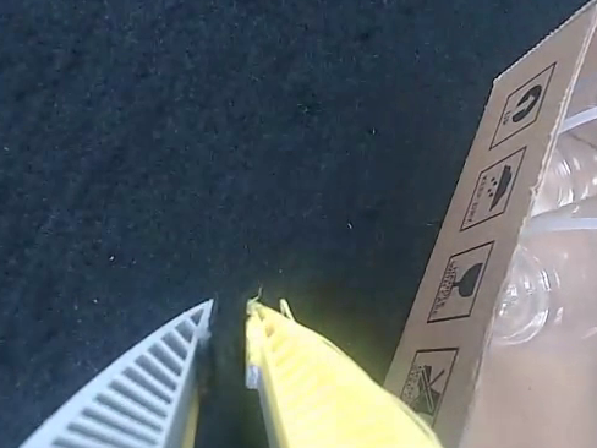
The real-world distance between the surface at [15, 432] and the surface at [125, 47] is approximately 11.2 cm.
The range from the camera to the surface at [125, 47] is 16.9 cm.
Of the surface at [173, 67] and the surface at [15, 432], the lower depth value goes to the surface at [15, 432].
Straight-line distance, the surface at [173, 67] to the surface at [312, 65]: 4.6 cm.
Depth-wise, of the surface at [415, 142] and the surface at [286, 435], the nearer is the surface at [286, 435].
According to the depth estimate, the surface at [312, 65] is 18.6 cm from the camera.
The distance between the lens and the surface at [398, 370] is 16.4 cm.
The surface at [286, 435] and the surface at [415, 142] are 12.6 cm apart.
